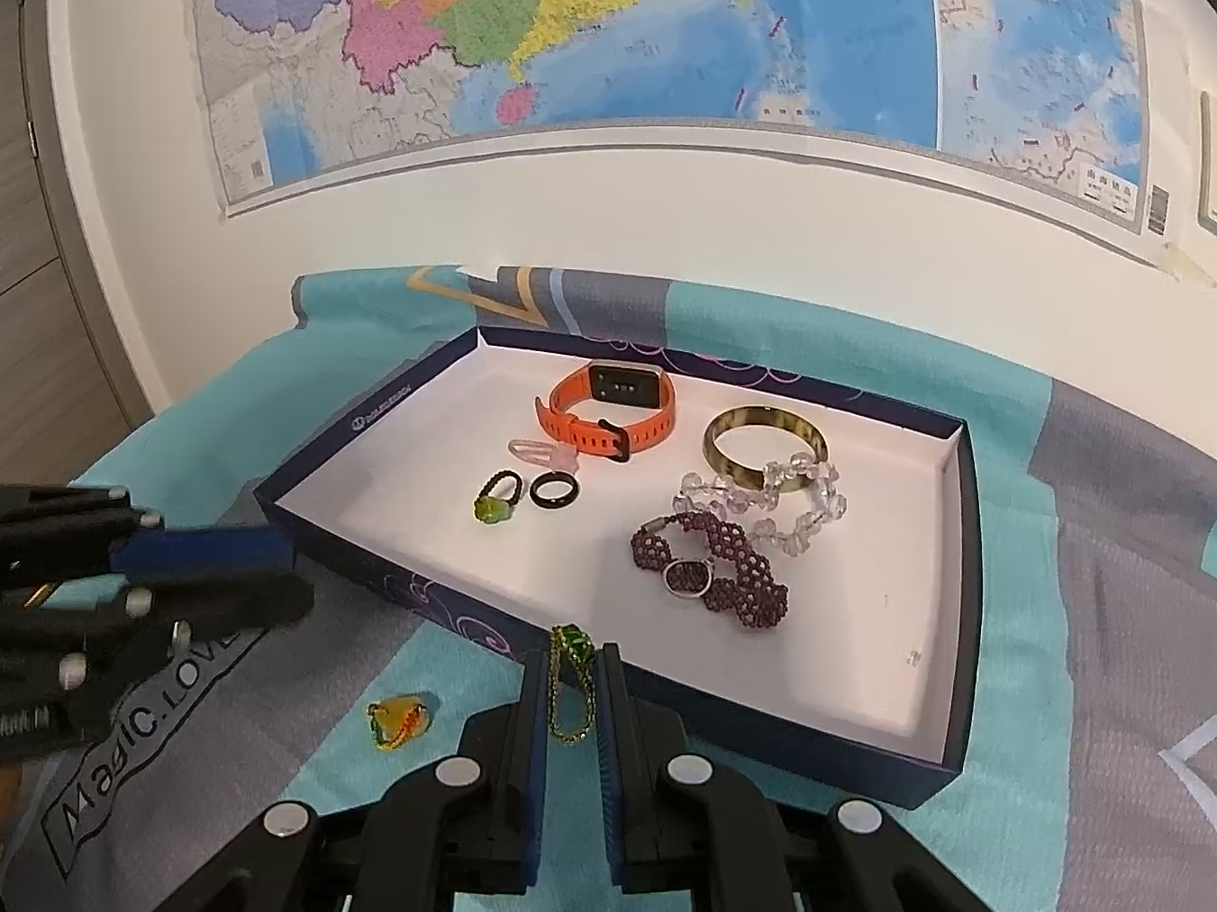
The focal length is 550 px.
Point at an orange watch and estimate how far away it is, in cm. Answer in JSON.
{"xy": [626, 384], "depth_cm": 29.1}
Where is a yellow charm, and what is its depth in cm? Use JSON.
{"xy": [401, 717], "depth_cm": 17.1}
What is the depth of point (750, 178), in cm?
27.0
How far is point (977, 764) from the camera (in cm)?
13.3
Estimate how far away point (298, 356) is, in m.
0.448
